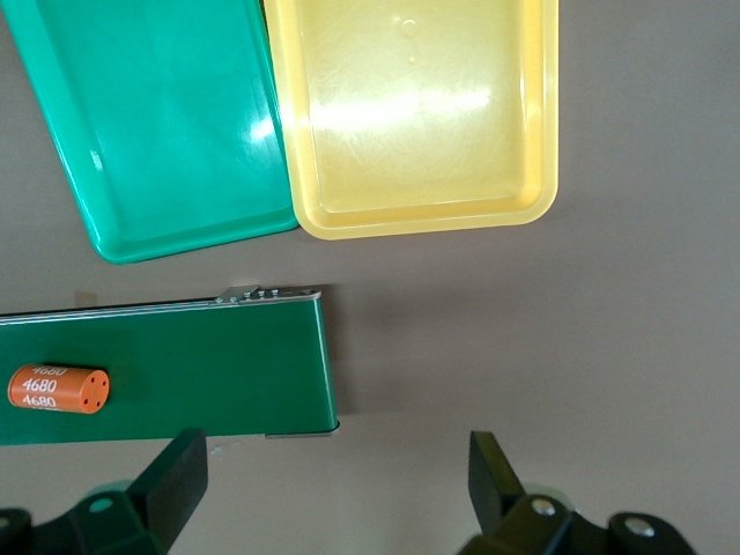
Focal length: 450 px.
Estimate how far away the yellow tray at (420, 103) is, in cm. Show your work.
True span ≈ 26.4 cm
Opposite edges: (282, 119), (556, 119)
Apparent span = 556 − 282 = 274 px
Depth = focal length × true span ÷ apparent span = 450 × 26.4 ÷ 274 = 43.4 cm
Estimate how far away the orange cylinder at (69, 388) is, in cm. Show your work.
True span ≈ 10.0 cm
Opposite edges: (9, 384), (107, 392)
Apparent span = √((107 − 9)² + (392 − 384)²) = 98 px
Depth = focal length × true span ÷ apparent span = 450 × 10.0 ÷ 98 = 45.9 cm
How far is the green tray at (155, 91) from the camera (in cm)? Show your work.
True span ≈ 24.1 cm
Opposite edges: (51, 134), (273, 89)
Apparent span = √((273 − 51)² + (134 − 89)²) = 227 px
Depth = focal length × true span ÷ apparent span = 450 × 24.1 ÷ 227 = 47.8 cm
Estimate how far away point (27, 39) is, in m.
0.449
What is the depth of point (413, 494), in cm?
57.6
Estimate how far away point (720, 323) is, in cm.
48.3
